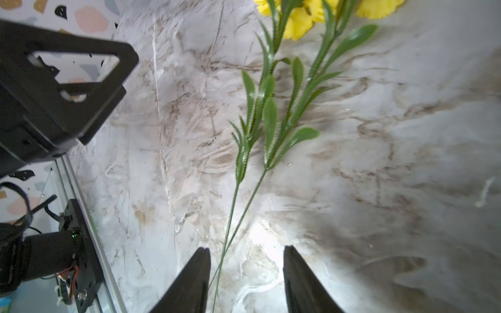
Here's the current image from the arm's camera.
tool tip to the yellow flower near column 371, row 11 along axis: 107 mm
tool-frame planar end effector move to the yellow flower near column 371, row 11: 96 mm right and 121 mm up
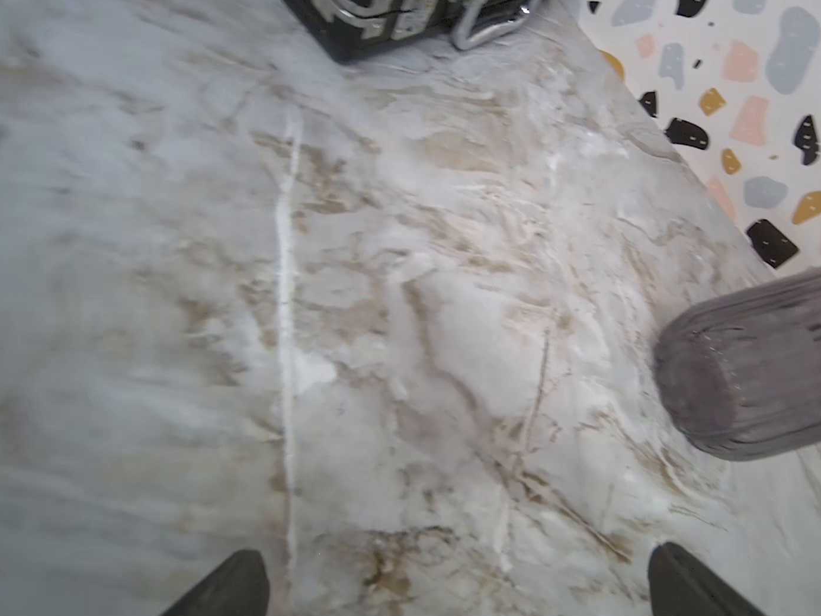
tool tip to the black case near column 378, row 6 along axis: 194 mm
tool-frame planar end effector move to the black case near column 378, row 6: 40 mm left and 139 mm up
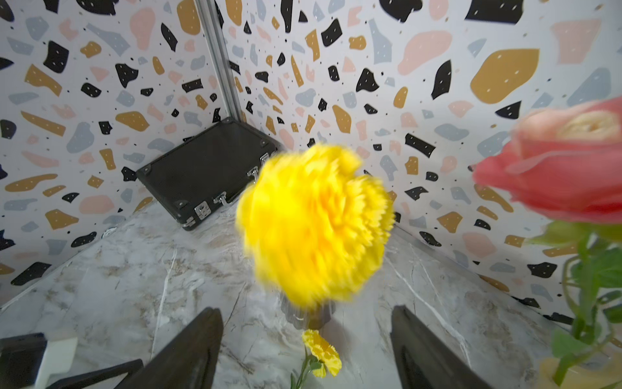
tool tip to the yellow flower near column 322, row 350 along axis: 133 mm
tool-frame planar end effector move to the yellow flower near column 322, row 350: 23 mm right and 256 mm down
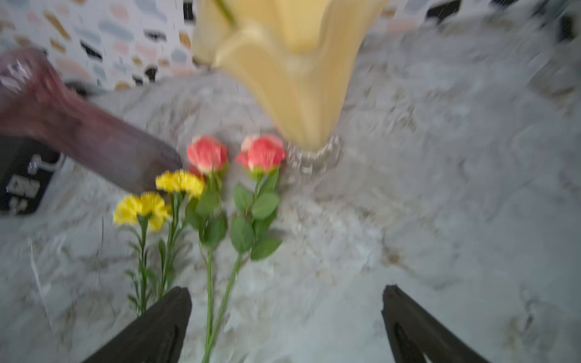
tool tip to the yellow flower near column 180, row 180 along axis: 221 mm
